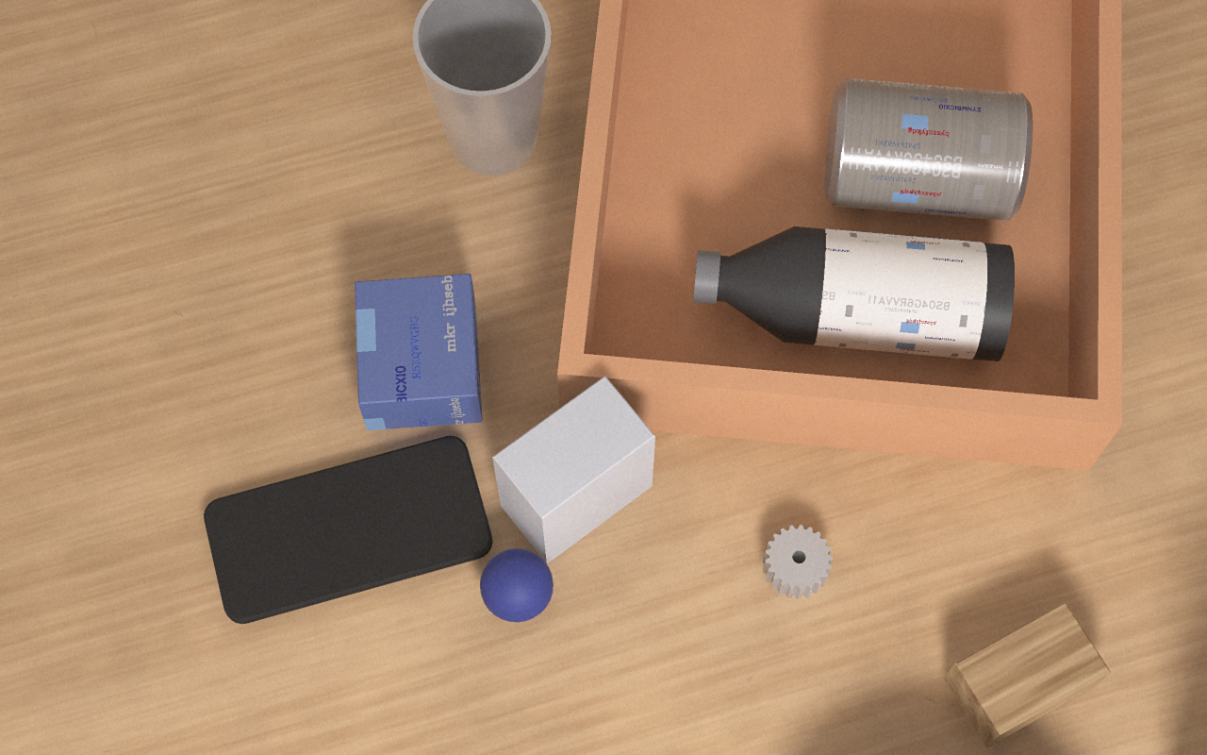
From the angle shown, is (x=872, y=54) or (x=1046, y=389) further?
(x=872, y=54)

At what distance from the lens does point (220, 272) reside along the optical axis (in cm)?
112.8

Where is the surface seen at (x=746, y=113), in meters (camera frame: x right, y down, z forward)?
(0.087, -0.160, 1.162)

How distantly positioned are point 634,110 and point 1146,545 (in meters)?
0.39

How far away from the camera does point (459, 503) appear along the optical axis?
106.6 cm

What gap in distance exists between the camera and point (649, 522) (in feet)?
3.51

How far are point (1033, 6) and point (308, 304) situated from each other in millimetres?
483

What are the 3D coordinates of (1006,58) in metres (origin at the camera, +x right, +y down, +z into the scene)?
(0.248, -0.195, 1.176)

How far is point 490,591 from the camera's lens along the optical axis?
102.2 cm

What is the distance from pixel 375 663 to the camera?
3.416ft

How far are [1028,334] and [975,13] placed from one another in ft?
0.71

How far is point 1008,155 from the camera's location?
3.520ft

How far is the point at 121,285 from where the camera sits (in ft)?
3.69

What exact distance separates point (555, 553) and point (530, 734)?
0.10m

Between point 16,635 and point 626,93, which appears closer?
point 16,635

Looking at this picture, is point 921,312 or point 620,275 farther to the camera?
point 620,275

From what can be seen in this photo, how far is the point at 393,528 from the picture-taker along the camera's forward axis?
1.06 metres
